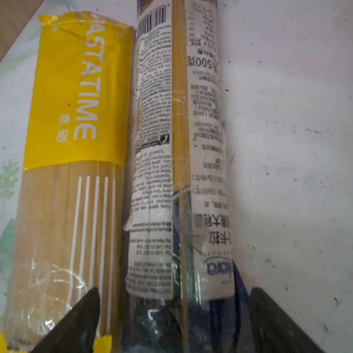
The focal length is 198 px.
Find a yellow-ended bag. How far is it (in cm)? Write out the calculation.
Location: (69, 198)
Endpoints: (21, 178), (123, 184)
Apparent span = sqrt((123 - 21)**2 + (184 - 178)**2) = 102 px
Physical span ~ 6.9 cm
Depth = focal length * physical span / apparent span = 198 * 6.9 / 102 = 13.4 cm
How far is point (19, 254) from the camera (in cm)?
12.0
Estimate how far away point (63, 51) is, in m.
0.166
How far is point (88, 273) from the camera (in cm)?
11.4
